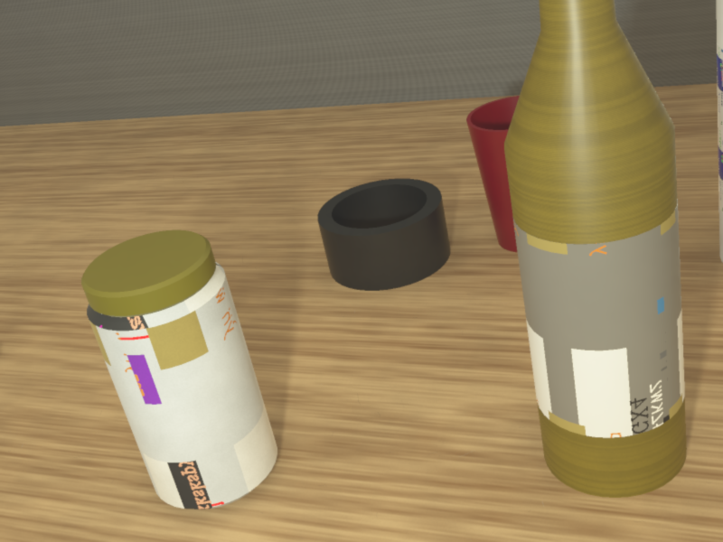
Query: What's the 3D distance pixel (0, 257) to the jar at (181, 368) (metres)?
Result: Close to 0.504 m.
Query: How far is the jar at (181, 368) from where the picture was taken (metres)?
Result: It's about 0.491 m away.
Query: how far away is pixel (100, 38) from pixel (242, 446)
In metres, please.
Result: ~0.814 m
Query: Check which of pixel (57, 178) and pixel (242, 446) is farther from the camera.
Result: It's pixel (57, 178).
